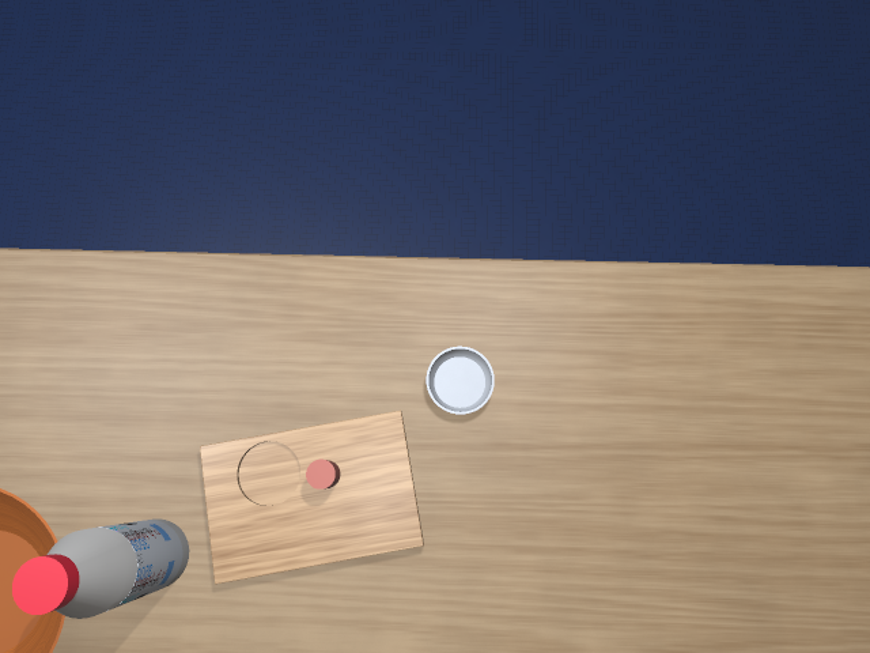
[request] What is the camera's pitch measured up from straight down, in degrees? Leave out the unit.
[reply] 12
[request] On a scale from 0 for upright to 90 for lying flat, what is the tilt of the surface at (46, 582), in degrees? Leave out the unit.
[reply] 90
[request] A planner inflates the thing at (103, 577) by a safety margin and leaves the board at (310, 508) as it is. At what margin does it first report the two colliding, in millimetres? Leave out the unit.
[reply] 21
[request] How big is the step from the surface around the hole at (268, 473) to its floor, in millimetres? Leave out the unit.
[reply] 5
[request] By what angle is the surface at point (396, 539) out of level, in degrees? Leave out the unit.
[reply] 0
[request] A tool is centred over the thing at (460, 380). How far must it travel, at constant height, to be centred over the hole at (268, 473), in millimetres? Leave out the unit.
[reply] 161
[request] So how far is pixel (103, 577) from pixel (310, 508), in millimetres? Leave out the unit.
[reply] 156
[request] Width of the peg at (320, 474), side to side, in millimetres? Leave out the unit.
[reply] 21
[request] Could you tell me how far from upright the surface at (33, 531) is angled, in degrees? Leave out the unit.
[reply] 41
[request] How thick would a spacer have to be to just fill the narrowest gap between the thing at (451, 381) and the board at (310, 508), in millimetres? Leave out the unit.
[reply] 25
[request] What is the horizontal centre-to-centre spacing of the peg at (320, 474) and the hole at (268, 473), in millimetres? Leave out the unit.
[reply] 44
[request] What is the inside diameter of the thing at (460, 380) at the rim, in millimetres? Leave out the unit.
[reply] 49
